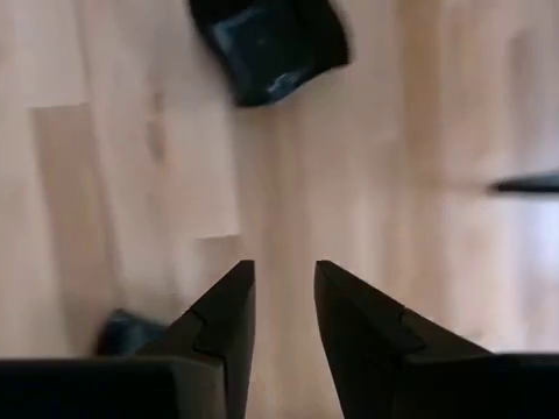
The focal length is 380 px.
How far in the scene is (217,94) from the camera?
26.3 cm

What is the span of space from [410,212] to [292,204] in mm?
94

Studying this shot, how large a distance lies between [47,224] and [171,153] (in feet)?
0.326

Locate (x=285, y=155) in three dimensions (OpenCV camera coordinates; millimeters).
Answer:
(4, -39, 276)

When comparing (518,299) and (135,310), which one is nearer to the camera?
(135,310)

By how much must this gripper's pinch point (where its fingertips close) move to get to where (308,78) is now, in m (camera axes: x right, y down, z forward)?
(0.015, -0.102, 0.132)

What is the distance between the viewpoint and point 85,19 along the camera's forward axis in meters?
0.242

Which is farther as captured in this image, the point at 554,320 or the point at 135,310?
the point at 554,320

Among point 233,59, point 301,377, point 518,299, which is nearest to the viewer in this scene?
point 233,59

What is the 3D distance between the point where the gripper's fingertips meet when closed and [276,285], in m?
0.180

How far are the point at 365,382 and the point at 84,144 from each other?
0.802 feet

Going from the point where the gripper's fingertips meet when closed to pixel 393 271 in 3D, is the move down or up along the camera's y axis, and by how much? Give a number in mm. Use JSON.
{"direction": "down", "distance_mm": 30}

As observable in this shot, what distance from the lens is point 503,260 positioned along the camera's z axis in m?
0.320

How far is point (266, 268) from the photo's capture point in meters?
0.282

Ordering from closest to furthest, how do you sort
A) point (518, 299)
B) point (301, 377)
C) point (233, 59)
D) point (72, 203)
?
point (233, 59) → point (72, 203) → point (301, 377) → point (518, 299)

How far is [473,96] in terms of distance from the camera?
30.2 centimetres

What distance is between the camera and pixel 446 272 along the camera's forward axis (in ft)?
1.022

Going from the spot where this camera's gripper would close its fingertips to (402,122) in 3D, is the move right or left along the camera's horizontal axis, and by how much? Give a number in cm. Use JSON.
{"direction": "right", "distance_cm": 9.0}

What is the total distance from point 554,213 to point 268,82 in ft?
0.867

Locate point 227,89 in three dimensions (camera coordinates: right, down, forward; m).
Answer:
(-0.037, -0.085, 0.264)

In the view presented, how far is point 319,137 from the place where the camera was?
0.280 m

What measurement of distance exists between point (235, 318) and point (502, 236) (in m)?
0.312

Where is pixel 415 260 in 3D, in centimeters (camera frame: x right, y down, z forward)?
(10.6, 4.0, 30.5)

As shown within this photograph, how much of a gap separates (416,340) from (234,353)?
30 millimetres

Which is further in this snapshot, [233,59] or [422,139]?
[422,139]

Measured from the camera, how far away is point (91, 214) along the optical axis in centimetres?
25.4

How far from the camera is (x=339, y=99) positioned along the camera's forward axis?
0.280m
